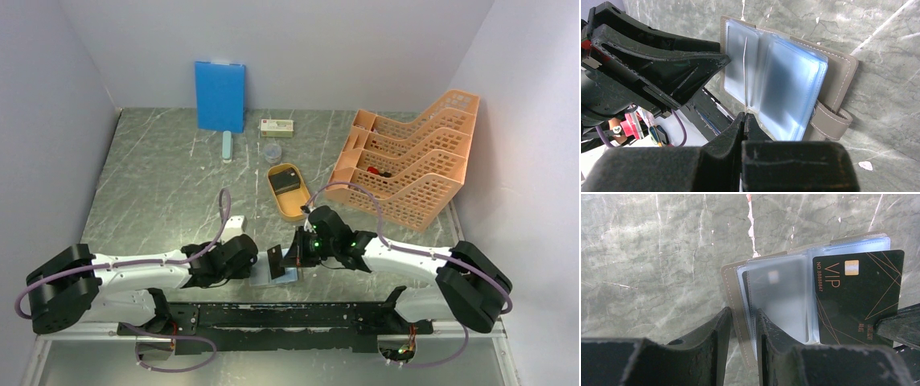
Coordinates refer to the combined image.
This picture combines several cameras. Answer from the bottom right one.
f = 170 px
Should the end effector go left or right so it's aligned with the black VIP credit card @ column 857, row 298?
Right
